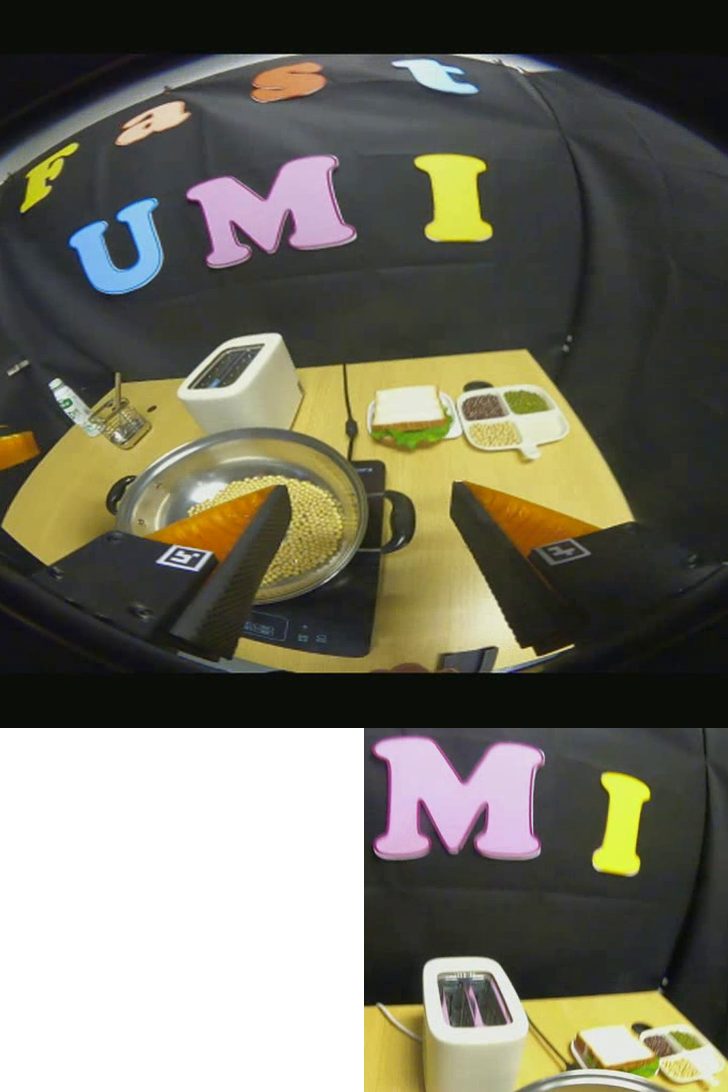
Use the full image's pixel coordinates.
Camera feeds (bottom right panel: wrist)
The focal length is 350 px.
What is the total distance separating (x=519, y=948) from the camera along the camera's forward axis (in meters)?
0.850

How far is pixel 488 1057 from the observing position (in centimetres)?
36.6

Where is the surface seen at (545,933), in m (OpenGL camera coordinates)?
(-0.001, -0.064, -0.867)

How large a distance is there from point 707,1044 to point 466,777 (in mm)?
781

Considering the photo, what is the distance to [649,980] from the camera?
1.087 m

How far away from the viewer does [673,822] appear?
3.032ft

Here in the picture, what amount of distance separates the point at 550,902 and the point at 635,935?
0.307m

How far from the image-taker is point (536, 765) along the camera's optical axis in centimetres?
72.4

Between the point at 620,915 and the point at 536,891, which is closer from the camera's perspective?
the point at 536,891

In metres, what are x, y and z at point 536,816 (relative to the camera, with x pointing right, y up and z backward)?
(-0.011, 0.240, -0.761)

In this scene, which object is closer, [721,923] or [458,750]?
[458,750]

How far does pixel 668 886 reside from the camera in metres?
0.987

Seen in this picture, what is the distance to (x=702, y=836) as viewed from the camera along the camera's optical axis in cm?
98.5

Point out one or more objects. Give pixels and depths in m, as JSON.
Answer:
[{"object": "white toaster", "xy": [473, 1033], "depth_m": 0.358}]

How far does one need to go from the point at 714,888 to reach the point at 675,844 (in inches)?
8.08

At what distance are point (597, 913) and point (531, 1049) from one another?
0.470m

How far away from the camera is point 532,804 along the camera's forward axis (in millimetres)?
749

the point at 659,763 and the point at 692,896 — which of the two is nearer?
the point at 659,763
